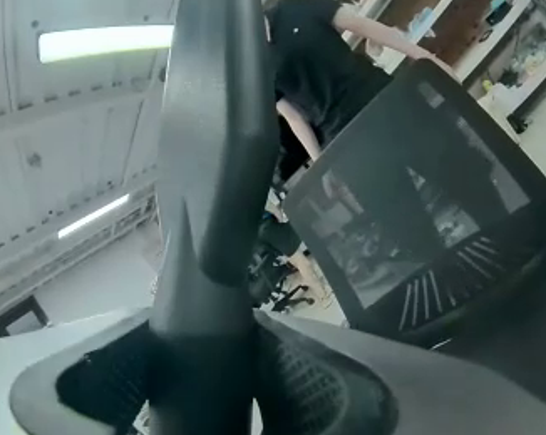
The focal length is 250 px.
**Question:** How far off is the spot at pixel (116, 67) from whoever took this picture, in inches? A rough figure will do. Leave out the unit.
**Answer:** 77

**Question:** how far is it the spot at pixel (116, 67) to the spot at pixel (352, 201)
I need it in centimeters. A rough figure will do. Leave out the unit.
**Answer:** 264

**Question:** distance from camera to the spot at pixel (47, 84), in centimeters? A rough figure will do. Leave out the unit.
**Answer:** 143

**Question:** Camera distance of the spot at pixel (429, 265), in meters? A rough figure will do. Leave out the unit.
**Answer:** 0.53

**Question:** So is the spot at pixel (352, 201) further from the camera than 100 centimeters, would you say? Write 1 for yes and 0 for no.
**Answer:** 0

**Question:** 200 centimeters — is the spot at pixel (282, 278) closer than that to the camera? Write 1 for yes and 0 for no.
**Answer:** 0

